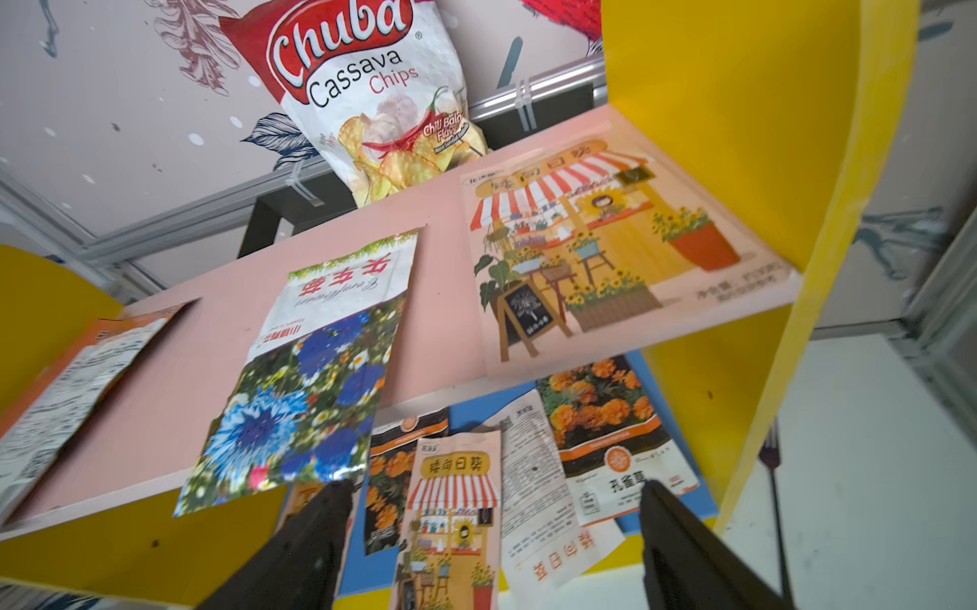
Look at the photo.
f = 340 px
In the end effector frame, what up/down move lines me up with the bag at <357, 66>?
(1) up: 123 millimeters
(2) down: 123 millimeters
1
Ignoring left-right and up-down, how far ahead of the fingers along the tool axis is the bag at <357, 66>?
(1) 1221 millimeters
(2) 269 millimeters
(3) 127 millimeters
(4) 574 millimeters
2
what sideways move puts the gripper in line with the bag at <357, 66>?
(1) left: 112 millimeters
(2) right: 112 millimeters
1
